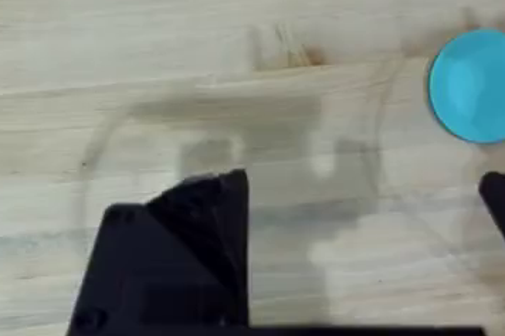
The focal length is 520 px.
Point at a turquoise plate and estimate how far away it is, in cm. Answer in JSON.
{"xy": [484, 87], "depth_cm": 52.9}
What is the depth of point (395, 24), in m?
0.528
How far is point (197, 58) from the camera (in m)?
0.517
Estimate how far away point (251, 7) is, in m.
0.519
